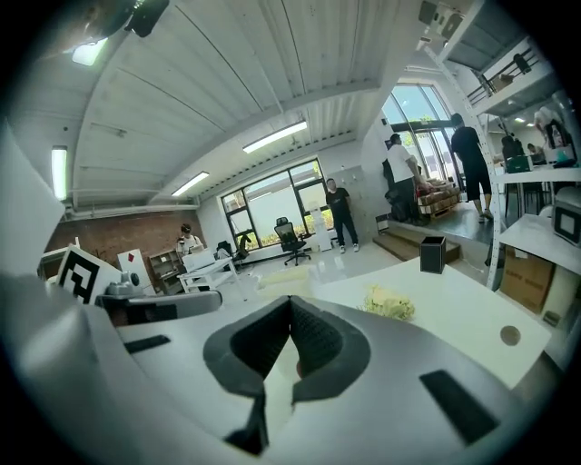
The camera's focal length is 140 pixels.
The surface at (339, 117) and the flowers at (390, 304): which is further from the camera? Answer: the surface at (339, 117)
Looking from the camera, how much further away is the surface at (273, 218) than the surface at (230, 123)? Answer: 2.51 meters
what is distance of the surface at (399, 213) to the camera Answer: 2.57 meters
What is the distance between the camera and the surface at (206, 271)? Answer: 1.64 meters
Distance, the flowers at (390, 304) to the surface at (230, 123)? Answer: 2.74 meters
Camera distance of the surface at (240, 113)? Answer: 1.67 meters
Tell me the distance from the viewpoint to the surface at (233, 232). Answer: 4.63 meters
